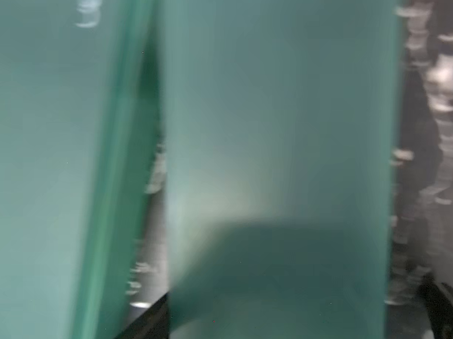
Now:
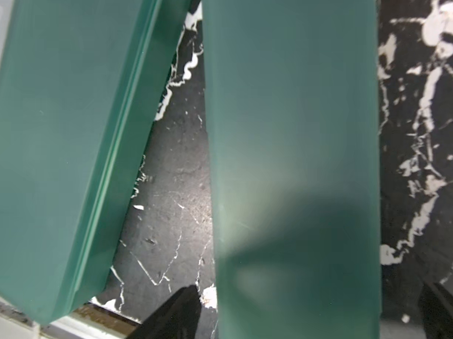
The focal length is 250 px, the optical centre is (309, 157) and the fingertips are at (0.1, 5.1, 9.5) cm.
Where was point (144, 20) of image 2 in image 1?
[122, 74]
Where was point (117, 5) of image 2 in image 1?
[80, 59]
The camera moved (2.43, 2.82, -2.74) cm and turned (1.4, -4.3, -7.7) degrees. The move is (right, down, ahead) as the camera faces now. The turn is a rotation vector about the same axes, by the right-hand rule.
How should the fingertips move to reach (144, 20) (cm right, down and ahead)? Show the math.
Match in image 1: (122, 74)
Lens distortion: small, but non-square pixels can throw off triangulation
Depth by eye ≈ 11.6 cm
Right of the camera ≈ -7.7 cm
Down from the camera ≈ -5.9 cm
Offset = (right, down, depth) - fingertips = (-7.7, -5.9, 11.6) - (0.1, 5.1, 9.5) = (-7.8, -11.0, 2.1) cm
Between the fingers? no
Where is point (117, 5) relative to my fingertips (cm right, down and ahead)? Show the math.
Match in image 1: (80, 59)
Lens distortion: small, but non-square pixels can throw off triangulation
Depth by eye ≈ 11.5 cm
Right of the camera ≈ -8.9 cm
Down from the camera ≈ -6.5 cm
Offset = (right, down, depth) - fingertips = (-8.9, -6.5, 11.5) - (0.1, 5.1, 9.5) = (-9.0, -11.6, 2.0) cm
Between the fingers? no
